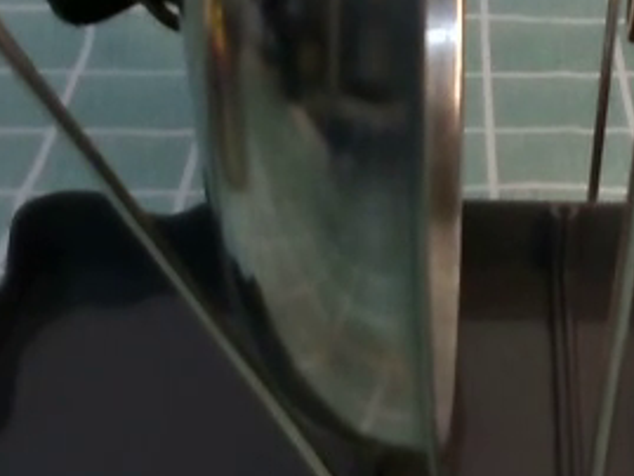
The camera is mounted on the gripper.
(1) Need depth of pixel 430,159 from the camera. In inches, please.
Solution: 9 in.
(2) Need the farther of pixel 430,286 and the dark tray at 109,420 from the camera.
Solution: The dark tray at 109,420.
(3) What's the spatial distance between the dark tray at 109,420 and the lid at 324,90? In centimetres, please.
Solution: 17 cm.
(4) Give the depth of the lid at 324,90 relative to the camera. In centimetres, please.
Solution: 23 cm.
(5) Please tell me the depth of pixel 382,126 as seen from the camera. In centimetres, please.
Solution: 23 cm.
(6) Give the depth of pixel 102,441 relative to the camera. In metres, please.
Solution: 0.37 m.
